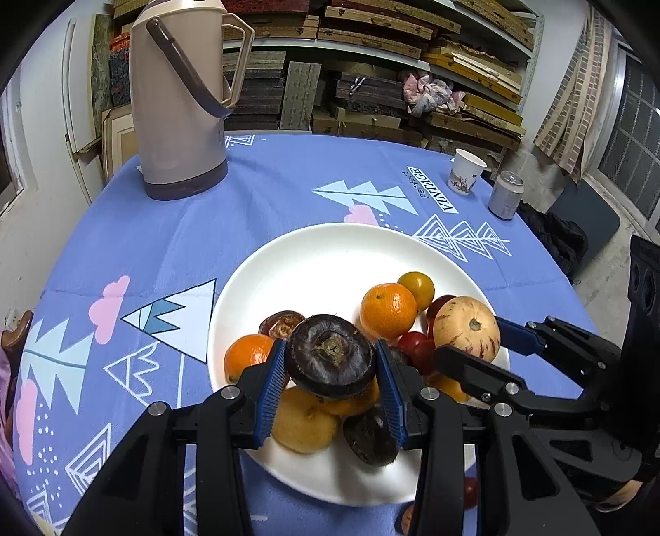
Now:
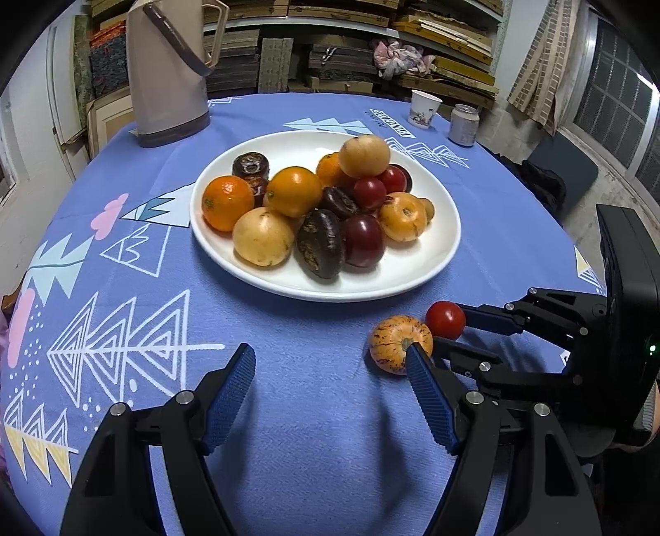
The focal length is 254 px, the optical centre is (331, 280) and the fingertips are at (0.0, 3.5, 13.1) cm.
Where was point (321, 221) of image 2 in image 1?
[379, 429]
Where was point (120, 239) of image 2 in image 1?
[125, 354]
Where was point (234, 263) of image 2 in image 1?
[269, 446]
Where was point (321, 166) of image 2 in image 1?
[369, 310]
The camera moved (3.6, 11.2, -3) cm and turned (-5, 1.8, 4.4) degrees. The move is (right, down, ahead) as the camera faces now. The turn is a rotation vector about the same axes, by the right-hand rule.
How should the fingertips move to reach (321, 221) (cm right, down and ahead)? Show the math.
In image 1: (379, 429)
Lens distortion: too large to triangulate
Estimated depth ≈ 16.6 cm
Right of the camera = (x - centre x) * depth / focal length = (321 - 331) * 16.6 / 254 = -0.7 cm
Down from the camera = (y - centre y) * depth / focal length = (221 - 280) * 16.6 / 254 = -3.9 cm
Offset = (right, down, depth) - fingertips = (-0.7, -3.9, 16.6) - (0.0, 3.5, 13.1) = (-0.7, -7.4, 3.5) cm
Between the fingers? no
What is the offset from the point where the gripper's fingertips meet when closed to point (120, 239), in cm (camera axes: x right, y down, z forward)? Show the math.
In image 1: (125, 354)
Lens distortion: too large to triangulate
Estimated depth ≈ 20.0 cm
Right of the camera ≈ -22.6 cm
Down from the camera ≈ -4.5 cm
Offset = (right, down, depth) - fingertips = (-22.6, -4.5, 20.0) - (0.0, 3.5, 13.1) = (-22.6, -8.0, 6.9) cm
Between the fingers? no
